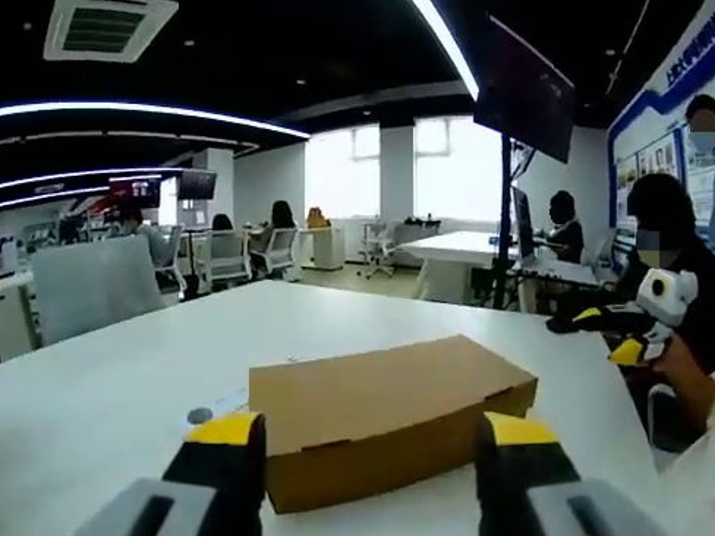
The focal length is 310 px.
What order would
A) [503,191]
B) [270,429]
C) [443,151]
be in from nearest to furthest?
[270,429], [503,191], [443,151]

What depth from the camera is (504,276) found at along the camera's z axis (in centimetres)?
98.6

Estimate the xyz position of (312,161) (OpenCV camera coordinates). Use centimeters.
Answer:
(-89.2, -212.0, 587.2)

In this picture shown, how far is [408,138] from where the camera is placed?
495.9 centimetres

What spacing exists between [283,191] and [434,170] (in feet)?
9.751

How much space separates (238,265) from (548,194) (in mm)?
4445

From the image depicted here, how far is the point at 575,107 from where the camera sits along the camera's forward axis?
90.8 cm

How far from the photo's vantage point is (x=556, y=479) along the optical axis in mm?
52

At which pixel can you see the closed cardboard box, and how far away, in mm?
(380, 412), 255 mm

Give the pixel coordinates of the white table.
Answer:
(94,412)

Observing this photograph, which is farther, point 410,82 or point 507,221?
point 410,82

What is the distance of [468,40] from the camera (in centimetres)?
236.9

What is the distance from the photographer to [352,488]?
235 millimetres

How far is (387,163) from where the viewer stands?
5180 millimetres

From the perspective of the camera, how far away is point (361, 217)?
5440mm

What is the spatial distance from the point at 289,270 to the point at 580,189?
4602 mm

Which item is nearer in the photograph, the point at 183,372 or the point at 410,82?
the point at 183,372

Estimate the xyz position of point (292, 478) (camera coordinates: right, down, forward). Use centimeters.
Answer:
(-5.6, 17.4, 21.1)

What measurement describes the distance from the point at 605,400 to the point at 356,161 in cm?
557.6
